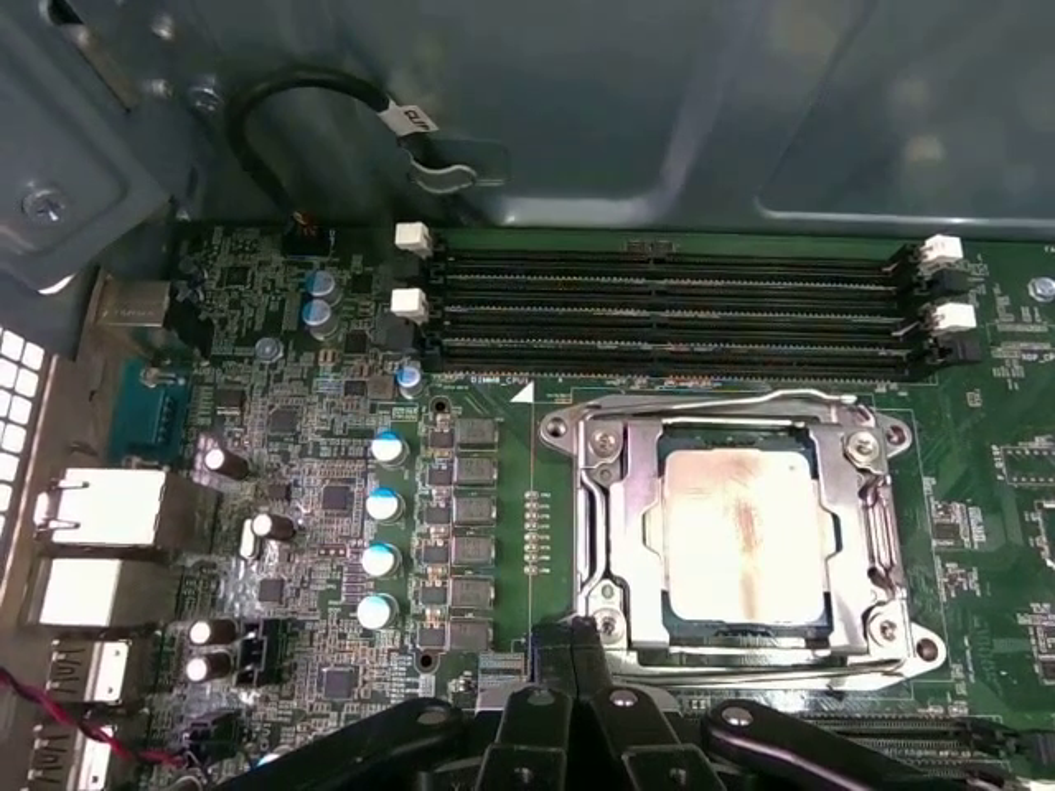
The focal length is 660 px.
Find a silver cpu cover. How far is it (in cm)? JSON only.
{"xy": [737, 552], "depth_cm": 16.3}
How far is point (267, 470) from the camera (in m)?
0.175
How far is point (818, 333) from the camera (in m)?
0.185
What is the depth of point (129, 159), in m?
0.131
